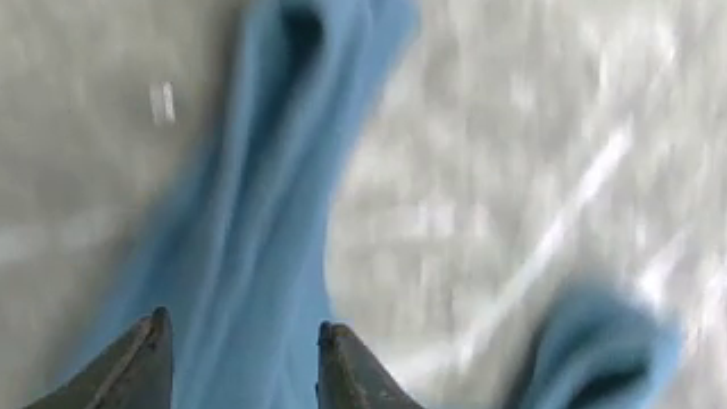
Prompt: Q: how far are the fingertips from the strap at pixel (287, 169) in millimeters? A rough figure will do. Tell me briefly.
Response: It measures 95 mm.

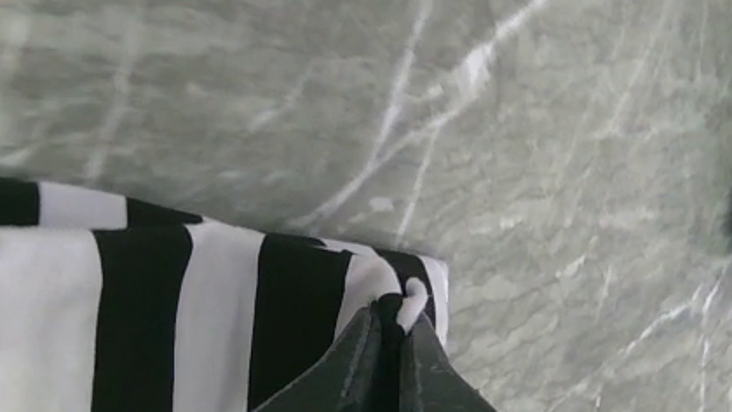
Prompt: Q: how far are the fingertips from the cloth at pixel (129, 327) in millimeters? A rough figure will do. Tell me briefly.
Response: It measures 71 mm.

